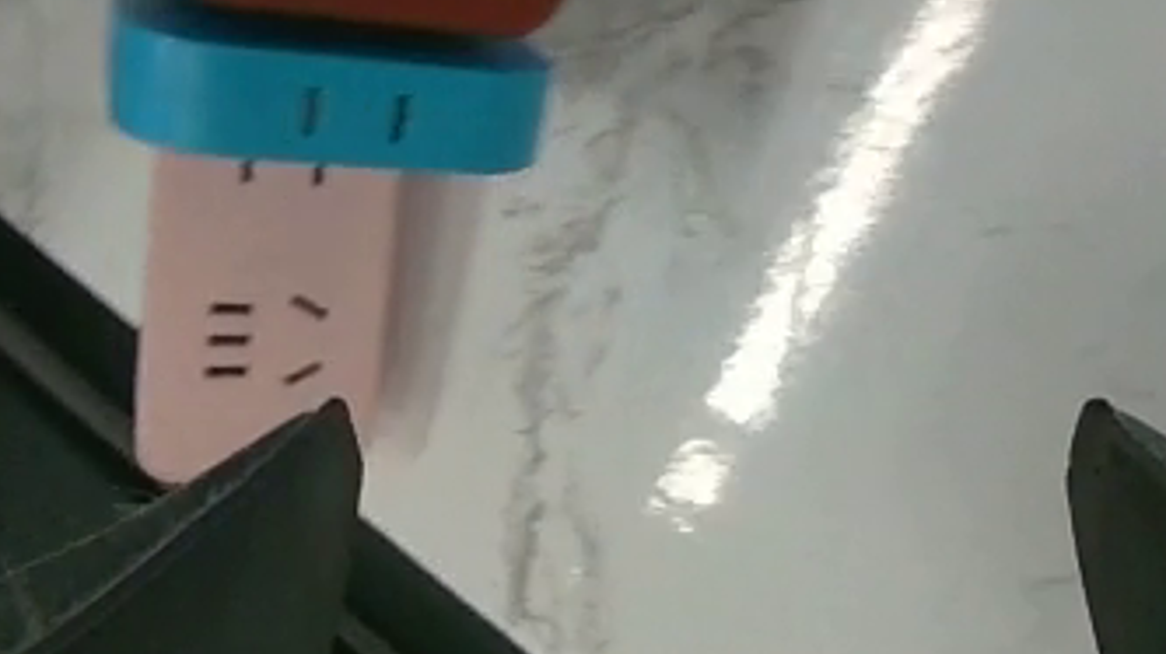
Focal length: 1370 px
The width across the flat blue block at (327, 85) works out to 0.02 meters.
The estimated length of the flat blue block at (327, 85) is 0.06 meters.
